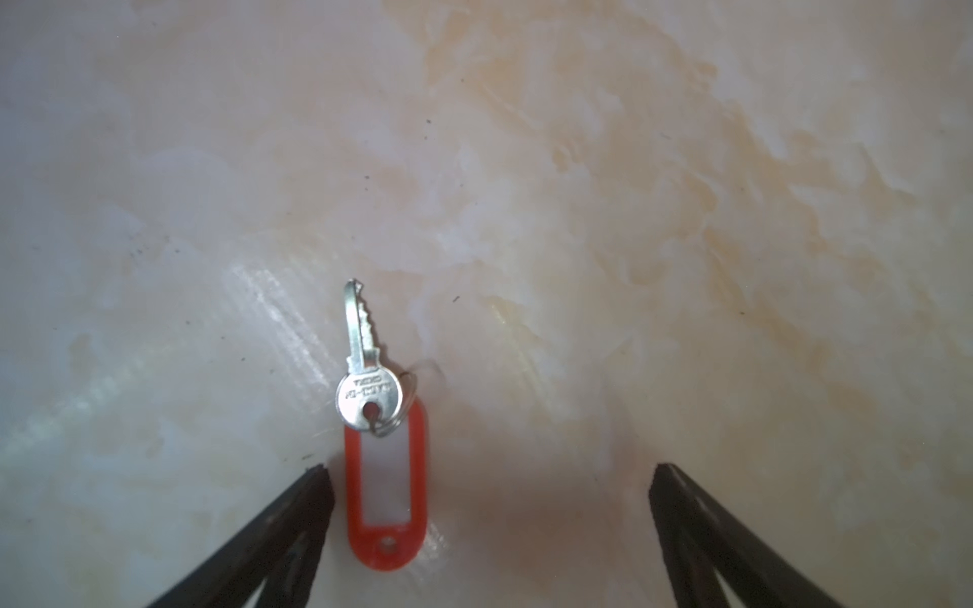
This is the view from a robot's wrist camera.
Sweeping a ruler's edge top-to-bottom across the picture, which object does it meet first, the silver key at (370, 389) or the red tag at (386, 545)?
(A) the red tag
(B) the silver key
(B) the silver key
Cutting away the image from the top down, is the red tag at (386, 545) gone before the silver key at (370, 389)?
(A) no
(B) yes
(A) no
